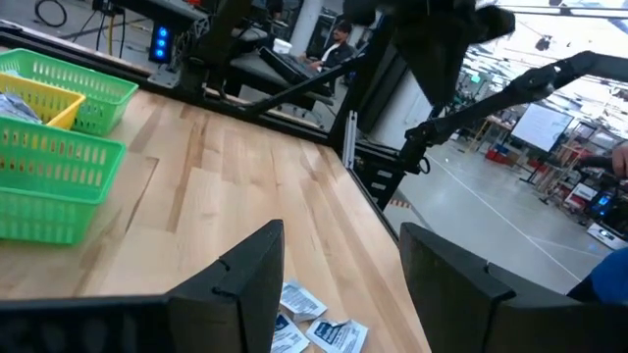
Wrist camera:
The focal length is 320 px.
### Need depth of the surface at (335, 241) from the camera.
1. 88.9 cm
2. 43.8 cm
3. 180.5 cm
2.

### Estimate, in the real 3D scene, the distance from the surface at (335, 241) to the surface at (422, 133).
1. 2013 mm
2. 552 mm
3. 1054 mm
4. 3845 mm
2.

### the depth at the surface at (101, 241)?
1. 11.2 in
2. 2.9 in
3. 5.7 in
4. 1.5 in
1.

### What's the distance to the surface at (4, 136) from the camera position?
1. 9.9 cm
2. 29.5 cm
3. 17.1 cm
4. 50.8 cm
2.

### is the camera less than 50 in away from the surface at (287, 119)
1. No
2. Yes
2.

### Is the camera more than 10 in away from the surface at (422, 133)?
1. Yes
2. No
1.

